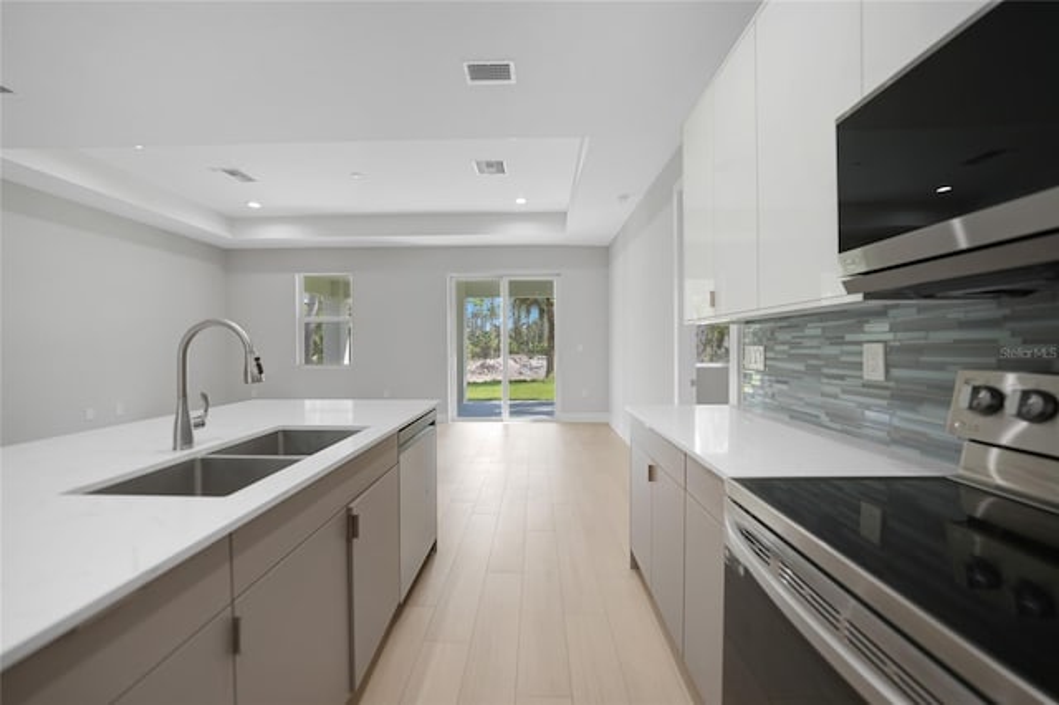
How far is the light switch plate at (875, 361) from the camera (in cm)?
144.0
